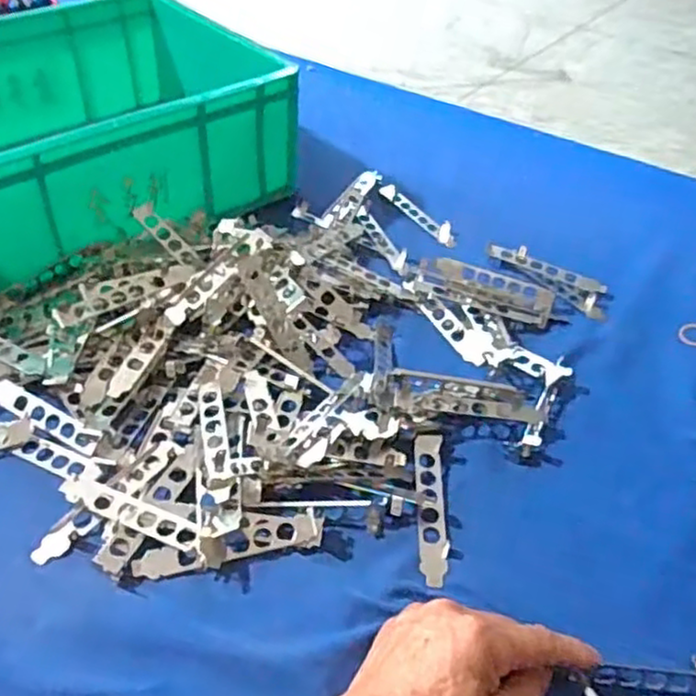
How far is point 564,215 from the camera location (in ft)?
2.72

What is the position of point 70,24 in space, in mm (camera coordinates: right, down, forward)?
(-325, -379, 828)

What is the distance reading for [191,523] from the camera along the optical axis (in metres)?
0.47

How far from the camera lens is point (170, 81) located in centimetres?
95.0

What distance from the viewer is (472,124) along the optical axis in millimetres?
1077

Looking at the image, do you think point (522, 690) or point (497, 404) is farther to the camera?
point (497, 404)

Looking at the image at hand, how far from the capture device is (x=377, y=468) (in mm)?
528

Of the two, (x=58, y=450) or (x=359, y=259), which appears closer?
(x=58, y=450)

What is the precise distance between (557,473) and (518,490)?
0.04m

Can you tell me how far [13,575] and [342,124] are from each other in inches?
27.30

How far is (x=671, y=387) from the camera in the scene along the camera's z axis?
610mm

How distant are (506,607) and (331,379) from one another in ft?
0.77

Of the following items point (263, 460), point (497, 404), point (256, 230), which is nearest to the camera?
point (263, 460)

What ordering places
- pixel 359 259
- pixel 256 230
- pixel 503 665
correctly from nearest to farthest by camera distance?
pixel 503 665 → pixel 256 230 → pixel 359 259

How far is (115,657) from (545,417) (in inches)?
14.16

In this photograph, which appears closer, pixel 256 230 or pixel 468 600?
pixel 468 600

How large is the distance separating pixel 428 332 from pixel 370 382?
0.11 metres

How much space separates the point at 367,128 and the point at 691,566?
68.6 centimetres

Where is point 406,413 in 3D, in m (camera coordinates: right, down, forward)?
(0.045, 0.050, 0.540)

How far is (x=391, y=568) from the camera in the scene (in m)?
0.47

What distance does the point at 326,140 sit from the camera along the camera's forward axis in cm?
89.4

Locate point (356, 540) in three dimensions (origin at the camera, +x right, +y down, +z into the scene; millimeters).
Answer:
(6, 131, 482)

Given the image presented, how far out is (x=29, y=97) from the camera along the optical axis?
848 mm
